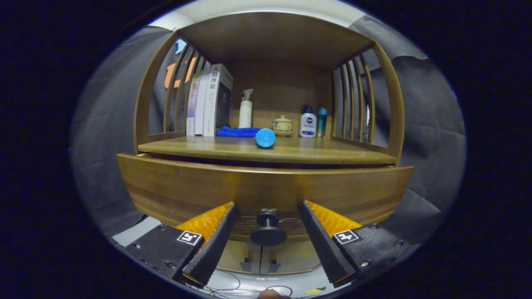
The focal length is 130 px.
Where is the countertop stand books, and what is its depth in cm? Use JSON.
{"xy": [210, 100], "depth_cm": 33.3}
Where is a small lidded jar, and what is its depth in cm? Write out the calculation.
Position in the image: (282, 124)
Opposite edges: (272, 125), (292, 125)
Size in the image = 292 - 272 = 20 px
Actual size: about 6.9 cm
Depth = focal length * actual size / size in the image = 130 * 6.9 / 20 = 44.9 cm
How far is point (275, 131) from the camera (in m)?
0.448
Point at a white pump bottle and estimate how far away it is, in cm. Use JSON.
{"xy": [245, 111], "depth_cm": 44.8}
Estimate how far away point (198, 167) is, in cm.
13.6
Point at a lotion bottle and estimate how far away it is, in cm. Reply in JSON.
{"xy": [308, 123], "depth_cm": 47.8}
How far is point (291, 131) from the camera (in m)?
0.461
